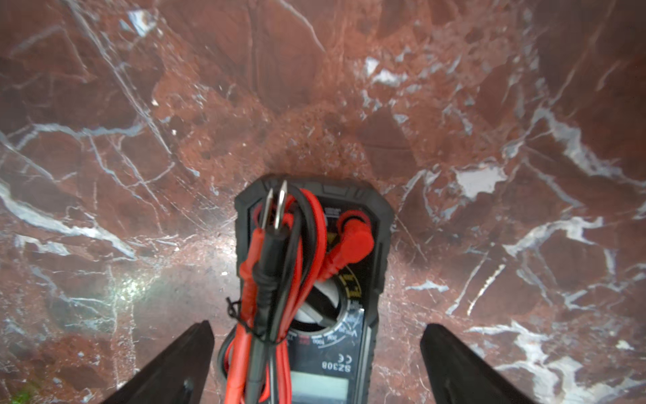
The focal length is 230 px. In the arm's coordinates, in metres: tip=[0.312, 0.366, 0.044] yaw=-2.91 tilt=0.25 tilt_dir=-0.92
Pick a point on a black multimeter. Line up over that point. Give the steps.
Black multimeter: pixel (333, 330)
Going straight down, the gripper lands at: (318, 322)
Error right in the picture ≈ 0.007 m
Error up in the picture ≈ -0.004 m
Picture right, in the arm's axes = (cos(yaw), sin(yaw)) = (cos(-2.91), sin(-2.91)) = (-0.973, -0.230)
Picture up, in the arm's axes = (-sin(yaw), cos(yaw)) = (0.230, -0.973)
Move = error right · picture right + error up · picture up = 0.007 · (-0.973, -0.230) + (-0.004) · (0.230, -0.973) = (-0.008, 0.002) m
New position = tip + move = (0.312, 0.366) + (-0.008, 0.002) = (0.304, 0.368) m
Length of the move = √((-0.008)² + 0.002²) = 0.008 m
Lined up before the move (within 0.02 m)? 0.008 < 0.02, so yes
